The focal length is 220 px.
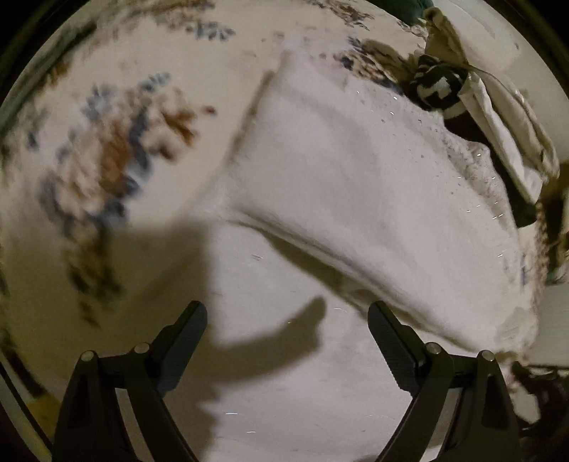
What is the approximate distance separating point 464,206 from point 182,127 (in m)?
0.307

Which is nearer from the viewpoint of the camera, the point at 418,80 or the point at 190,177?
the point at 190,177

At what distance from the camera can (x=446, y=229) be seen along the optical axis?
18.2 centimetres

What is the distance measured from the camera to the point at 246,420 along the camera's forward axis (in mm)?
119

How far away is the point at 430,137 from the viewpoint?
0.192 meters

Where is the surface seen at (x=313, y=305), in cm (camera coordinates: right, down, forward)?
(1.9, 4.4, 14.5)

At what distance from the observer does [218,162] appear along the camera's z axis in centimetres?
15.1

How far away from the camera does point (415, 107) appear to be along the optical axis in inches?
7.20

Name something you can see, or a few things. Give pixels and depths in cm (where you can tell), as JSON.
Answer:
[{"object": "floral blanket", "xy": [117, 160], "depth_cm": 13.4}, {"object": "white knit garment", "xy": [356, 185]}]

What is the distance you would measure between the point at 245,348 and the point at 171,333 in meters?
0.068

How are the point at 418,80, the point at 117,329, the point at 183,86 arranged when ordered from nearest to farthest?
the point at 117,329 < the point at 183,86 < the point at 418,80

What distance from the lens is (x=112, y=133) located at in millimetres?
135

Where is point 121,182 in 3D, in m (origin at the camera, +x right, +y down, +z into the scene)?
(-0.130, -0.046, 0.132)

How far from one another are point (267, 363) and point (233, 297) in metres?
0.051

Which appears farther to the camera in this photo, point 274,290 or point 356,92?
point 356,92

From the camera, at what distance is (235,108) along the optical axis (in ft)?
0.533

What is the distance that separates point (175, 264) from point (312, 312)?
0.099m

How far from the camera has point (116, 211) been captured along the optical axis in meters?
0.129
